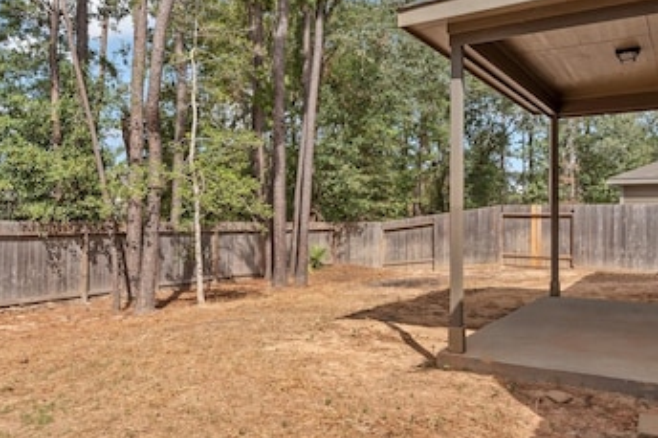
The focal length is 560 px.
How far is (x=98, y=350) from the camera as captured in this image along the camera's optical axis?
5.76m

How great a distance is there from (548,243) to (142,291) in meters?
9.70

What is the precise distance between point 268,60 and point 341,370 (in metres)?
10.7

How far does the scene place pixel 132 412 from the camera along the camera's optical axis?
382 centimetres

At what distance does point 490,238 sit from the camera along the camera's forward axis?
1460cm

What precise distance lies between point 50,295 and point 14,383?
181 inches

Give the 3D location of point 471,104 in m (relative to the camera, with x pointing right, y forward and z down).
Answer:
(5.76, 23.34, -4.74)

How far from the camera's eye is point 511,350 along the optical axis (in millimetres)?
4825

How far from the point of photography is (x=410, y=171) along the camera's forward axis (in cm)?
2092

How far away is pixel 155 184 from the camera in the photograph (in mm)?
8117

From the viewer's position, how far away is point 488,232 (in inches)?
577

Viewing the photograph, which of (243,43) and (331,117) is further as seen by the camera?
(331,117)

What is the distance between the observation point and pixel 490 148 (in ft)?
80.5

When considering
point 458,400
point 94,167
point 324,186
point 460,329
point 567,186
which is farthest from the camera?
point 567,186

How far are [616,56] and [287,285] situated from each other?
7.45 m

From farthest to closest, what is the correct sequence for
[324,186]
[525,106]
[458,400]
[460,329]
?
[324,186]
[525,106]
[460,329]
[458,400]

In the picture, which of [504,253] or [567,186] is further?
[567,186]

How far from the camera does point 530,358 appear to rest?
458cm

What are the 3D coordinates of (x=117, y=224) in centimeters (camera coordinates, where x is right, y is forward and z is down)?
(-365, 936, 9)

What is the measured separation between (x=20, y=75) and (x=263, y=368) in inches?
493

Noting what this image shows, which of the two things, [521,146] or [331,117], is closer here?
[331,117]

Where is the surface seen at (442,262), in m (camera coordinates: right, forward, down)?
(2.81, 14.33, 1.09)

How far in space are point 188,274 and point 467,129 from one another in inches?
631
